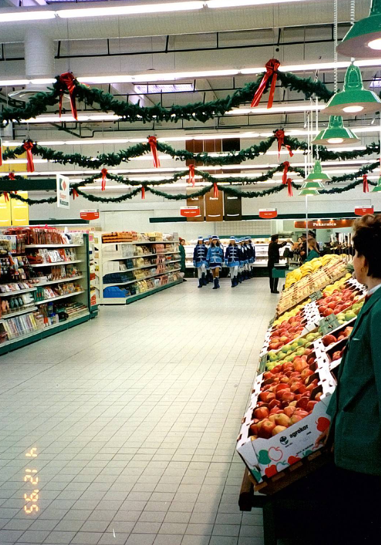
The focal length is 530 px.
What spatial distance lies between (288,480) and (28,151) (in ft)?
36.0

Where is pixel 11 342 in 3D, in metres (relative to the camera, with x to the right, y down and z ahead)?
(-2.76, 1.08, 8.25)

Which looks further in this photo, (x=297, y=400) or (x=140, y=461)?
(x=140, y=461)

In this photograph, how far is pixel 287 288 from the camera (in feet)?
30.5

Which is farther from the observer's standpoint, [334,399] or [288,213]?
[288,213]

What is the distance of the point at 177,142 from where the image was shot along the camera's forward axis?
22167mm

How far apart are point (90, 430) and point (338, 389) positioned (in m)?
3.09

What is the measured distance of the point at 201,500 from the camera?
3393 mm

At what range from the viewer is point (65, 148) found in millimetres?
22376

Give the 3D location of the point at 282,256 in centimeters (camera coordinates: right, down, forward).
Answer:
(383, -66, 2202)

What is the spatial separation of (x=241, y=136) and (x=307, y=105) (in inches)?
132

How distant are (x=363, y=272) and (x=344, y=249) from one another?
14.9m

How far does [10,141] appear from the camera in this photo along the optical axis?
16.5 metres

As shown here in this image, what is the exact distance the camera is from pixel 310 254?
38.3ft

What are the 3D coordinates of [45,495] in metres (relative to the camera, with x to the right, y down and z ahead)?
(-0.95, 1.46, 3.51)

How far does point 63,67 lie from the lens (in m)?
13.4

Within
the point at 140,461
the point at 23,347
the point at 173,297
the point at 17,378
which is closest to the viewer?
the point at 140,461

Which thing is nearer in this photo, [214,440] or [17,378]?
[214,440]

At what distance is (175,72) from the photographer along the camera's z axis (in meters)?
9.41

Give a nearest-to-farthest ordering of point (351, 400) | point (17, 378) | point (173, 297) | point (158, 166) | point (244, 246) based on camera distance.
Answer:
point (351, 400), point (17, 378), point (158, 166), point (173, 297), point (244, 246)

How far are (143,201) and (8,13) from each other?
19.9 meters

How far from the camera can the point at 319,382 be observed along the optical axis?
2.72 m

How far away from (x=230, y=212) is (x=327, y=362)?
21133mm
